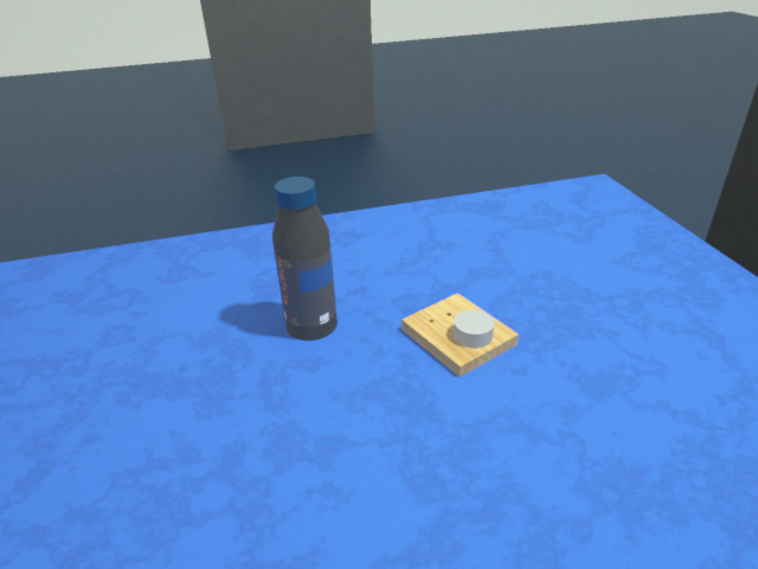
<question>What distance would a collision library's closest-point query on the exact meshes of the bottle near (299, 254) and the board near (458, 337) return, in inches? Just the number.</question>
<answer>2.2</answer>
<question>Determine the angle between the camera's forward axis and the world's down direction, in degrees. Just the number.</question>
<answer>56</answer>
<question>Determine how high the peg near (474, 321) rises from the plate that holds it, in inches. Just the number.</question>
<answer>0.6</answer>
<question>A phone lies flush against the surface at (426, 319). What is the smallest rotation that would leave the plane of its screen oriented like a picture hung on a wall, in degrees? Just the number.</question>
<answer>89</answer>
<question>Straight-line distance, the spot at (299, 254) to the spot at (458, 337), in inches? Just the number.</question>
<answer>5.6</answer>
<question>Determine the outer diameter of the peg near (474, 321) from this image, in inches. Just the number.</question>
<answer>1.2</answer>
